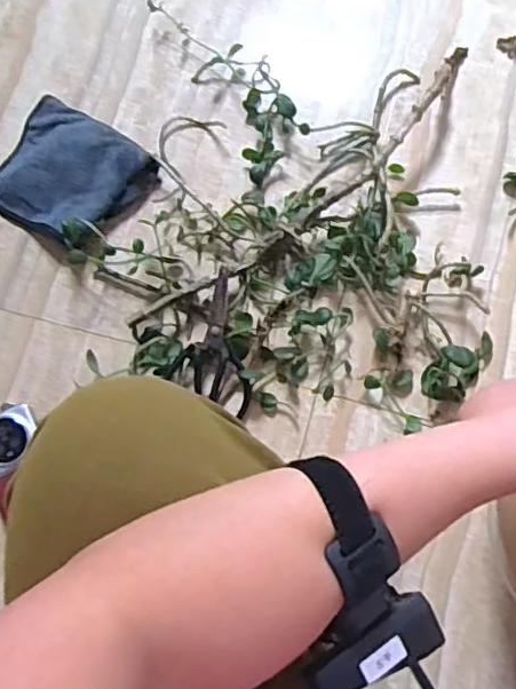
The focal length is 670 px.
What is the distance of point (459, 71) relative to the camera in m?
0.949

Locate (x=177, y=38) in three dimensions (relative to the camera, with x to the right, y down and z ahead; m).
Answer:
(-0.120, -0.459, 1.004)

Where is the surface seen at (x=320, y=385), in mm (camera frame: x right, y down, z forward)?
(82, 53, 870)

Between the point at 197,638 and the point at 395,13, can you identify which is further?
the point at 395,13

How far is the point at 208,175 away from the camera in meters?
0.949

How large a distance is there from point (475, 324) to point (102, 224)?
524 mm

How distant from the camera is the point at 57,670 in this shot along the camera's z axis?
254 millimetres

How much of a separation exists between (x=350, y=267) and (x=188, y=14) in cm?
47.9

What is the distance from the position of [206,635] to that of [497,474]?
0.555ft

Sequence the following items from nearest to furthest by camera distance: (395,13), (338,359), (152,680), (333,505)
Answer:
(152,680) → (333,505) → (338,359) → (395,13)

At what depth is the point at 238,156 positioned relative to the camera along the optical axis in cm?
95.3

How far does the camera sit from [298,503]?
32.7 centimetres

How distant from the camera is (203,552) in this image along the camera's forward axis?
11.91 inches

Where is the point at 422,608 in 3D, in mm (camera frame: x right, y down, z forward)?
(84, 135, 342)

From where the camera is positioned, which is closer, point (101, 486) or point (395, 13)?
point (101, 486)

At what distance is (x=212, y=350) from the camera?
0.878 m

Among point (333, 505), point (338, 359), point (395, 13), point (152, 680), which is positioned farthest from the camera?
point (395, 13)

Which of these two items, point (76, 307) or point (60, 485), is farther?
point (76, 307)

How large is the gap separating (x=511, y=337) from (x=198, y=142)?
51.3 cm

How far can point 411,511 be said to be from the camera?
13.26 inches

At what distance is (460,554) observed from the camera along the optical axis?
0.821 meters

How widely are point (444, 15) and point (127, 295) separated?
2.051 ft
